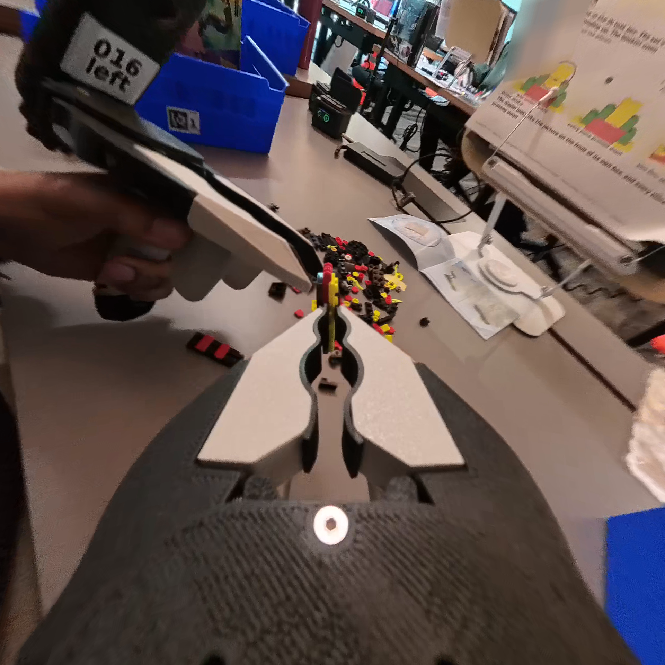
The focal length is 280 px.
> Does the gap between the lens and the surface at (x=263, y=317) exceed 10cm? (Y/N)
Y.
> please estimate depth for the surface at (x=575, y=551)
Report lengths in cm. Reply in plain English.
Somewhere near 23.8cm.
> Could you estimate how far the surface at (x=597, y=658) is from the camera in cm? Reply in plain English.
Close to 3.7cm.
